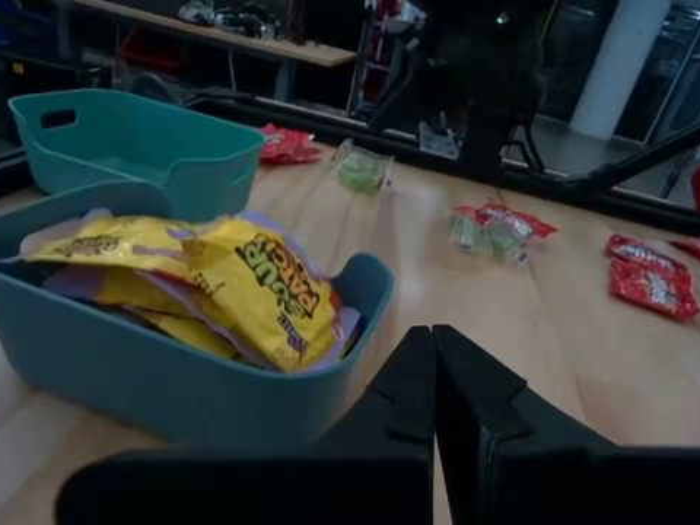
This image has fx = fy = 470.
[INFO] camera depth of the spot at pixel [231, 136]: 0.378 m
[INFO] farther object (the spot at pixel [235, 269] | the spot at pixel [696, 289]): the spot at pixel [696, 289]
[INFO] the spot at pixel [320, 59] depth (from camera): 2.179 m
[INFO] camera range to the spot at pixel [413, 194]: 0.508 m
